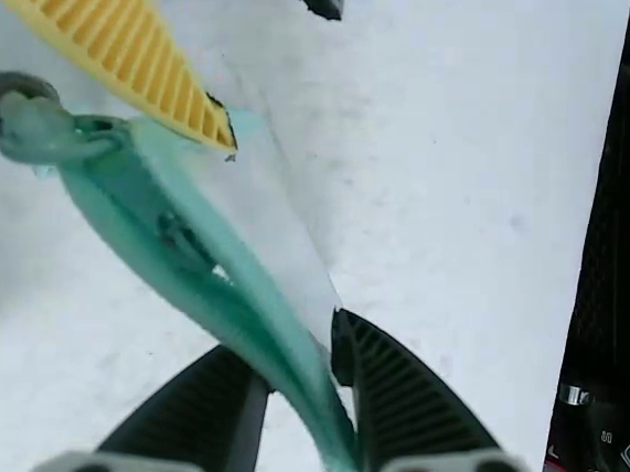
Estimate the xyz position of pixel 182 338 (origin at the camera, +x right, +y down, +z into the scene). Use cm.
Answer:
(-7.9, 6.1, 30.1)

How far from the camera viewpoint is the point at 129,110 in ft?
0.86

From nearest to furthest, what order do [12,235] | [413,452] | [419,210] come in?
[413,452], [12,235], [419,210]

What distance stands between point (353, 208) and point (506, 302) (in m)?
0.20

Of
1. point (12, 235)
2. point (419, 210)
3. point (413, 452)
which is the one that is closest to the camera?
point (413, 452)

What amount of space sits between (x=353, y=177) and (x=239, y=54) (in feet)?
0.36

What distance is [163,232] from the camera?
0.10 meters

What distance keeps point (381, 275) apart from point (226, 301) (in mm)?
273

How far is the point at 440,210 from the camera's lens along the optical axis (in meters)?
0.39

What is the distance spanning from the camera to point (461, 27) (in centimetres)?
36.9

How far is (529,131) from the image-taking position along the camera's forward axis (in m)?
0.42

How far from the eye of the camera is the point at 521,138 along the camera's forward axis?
1.385 feet

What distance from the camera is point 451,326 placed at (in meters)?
0.42

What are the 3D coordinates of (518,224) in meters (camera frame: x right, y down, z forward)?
(0.182, -0.010, 0.440)

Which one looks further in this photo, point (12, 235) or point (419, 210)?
point (419, 210)

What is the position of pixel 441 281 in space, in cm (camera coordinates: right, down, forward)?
(10.4, 3.8, 40.6)

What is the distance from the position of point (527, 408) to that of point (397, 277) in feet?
0.79

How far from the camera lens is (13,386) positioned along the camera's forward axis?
258 mm

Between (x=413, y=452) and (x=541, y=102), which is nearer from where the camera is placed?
(x=413, y=452)

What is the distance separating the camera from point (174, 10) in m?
0.27

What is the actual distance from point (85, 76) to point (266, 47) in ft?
0.33

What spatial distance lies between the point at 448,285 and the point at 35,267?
0.974ft
